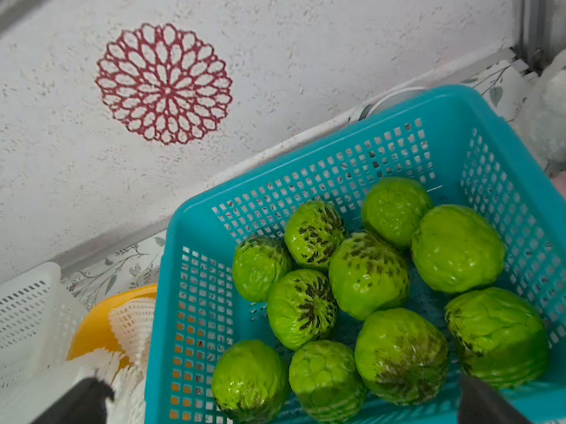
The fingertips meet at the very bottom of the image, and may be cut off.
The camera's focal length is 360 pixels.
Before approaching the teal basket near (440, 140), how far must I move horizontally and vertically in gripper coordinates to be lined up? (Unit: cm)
16.3 centimeters right, then 3.4 centimeters down

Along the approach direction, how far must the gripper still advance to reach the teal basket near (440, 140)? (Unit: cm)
Approximately 30.4 centimeters

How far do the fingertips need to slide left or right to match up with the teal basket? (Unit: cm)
16.3 centimeters right

